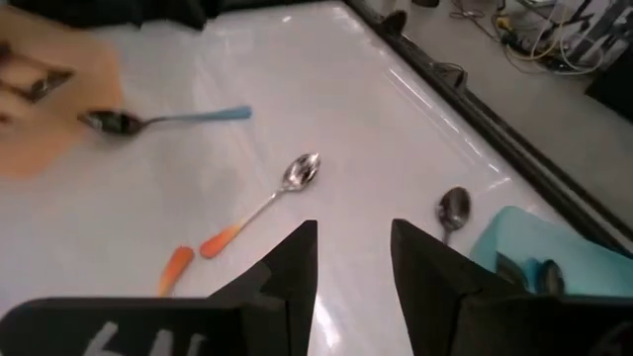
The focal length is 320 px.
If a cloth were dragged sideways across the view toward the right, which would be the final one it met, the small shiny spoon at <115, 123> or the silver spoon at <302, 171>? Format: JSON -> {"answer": "the silver spoon"}
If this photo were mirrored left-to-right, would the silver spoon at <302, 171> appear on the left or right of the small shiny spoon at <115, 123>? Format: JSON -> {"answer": "left"}
